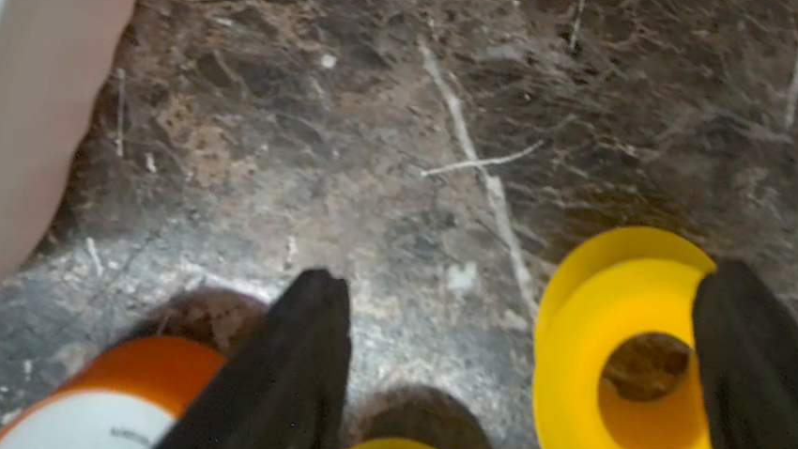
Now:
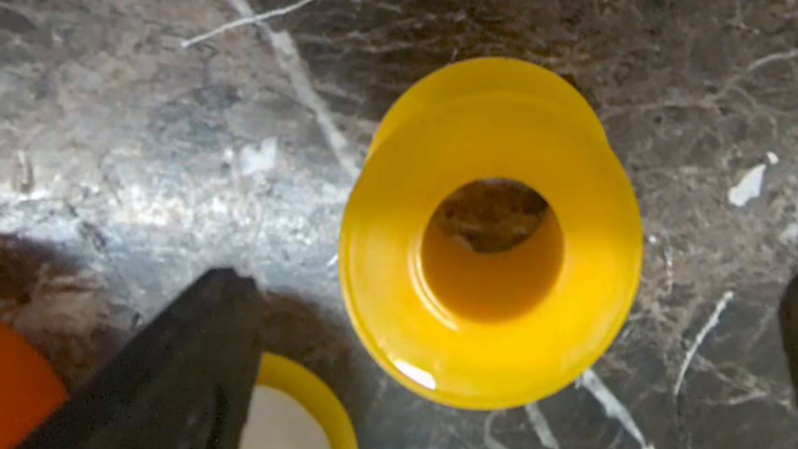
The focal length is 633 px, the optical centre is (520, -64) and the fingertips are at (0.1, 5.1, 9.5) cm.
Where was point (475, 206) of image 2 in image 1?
[625, 356]
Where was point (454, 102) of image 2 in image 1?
[625, 261]
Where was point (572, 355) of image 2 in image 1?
out of view
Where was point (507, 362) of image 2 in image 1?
out of view
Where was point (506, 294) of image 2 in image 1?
[650, 440]
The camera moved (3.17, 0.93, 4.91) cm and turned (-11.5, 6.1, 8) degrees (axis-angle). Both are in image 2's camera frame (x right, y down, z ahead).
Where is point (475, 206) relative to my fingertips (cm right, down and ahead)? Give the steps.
In image 1: (625, 356)
Lens distortion: small
Without the rotation = (625, 356) rotated by (11.5, -6.1, -8) degrees = (592, 177)
Shift in x = 592 - 475 = 117 px
Pixels from centre = 592 - 520 = 72 px
Depth = (focal length * move right - pixels from centre * move ahead) / shift = (633 * 3.17 - 72 * 4.91) / 117 = (2006.61 - 353.52) / 117 = 1653.09 / 117 = 14.1 cm
Right of the camera ≈ -1.0 cm
Down from the camera ≈ 5.6 cm
Offset = (right, down, depth) - fingertips = (-1.0, 5.6, 14.1) - (0.1, 5.1, 9.5) = (-1.1, 0.5, 4.6) cm
If I closed now, would that point be between the fingertips? no
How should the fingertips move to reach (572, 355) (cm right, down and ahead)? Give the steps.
In image 1: out of view, so can't triangulate
Depth ≈ 12.3 cm
Right of the camera ≈ 1.0 cm
Down from the camera ≈ 7.6 cm
Offset = (right, down, depth) - fingertips = (1.0, 7.6, 12.3) - (0.1, 5.1, 9.5) = (0.9, 2.5, 2.8) cm
If I closed now, would that point be between the fingertips? no
